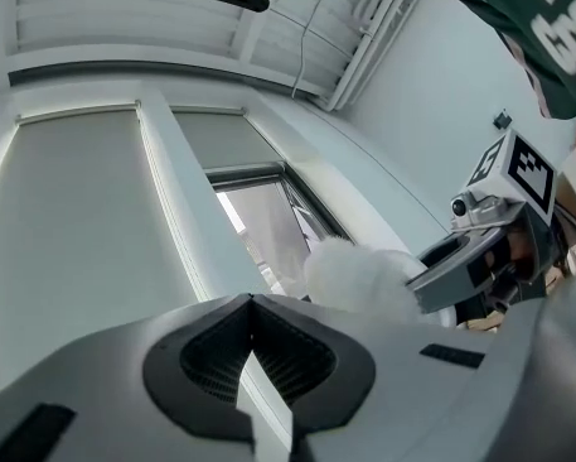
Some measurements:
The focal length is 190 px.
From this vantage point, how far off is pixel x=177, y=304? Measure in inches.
18.7 inches
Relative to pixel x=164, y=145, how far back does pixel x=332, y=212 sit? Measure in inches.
24.3 inches
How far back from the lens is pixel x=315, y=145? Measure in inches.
43.9 inches
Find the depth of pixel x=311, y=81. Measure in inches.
70.8 inches
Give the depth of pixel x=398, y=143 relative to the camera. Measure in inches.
81.5 inches
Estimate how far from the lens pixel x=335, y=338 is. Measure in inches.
2.9 inches
